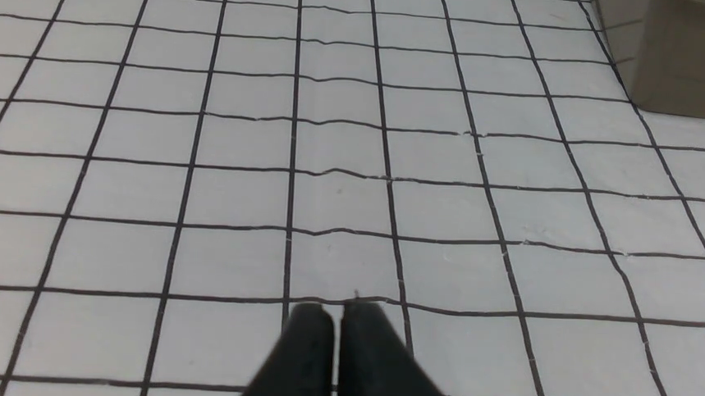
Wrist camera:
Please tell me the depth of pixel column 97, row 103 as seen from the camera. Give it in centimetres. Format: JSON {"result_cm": 36.9}
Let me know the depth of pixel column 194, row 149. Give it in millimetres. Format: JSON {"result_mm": 354}
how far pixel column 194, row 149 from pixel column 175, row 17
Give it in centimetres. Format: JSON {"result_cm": 12.3}
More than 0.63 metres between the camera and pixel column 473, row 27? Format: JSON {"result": false}
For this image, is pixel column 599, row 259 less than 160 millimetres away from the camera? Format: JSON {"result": false}
